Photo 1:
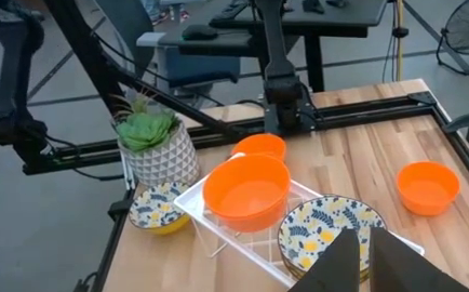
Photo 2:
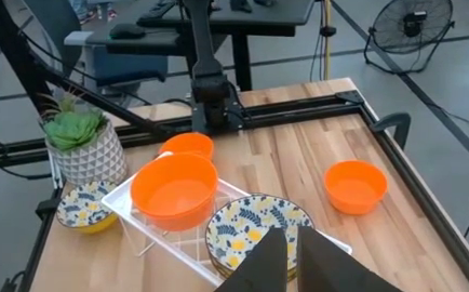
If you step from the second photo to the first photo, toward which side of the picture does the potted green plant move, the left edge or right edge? Right edge
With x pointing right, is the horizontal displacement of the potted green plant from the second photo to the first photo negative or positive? Positive
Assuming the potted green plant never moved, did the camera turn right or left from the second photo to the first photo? Left
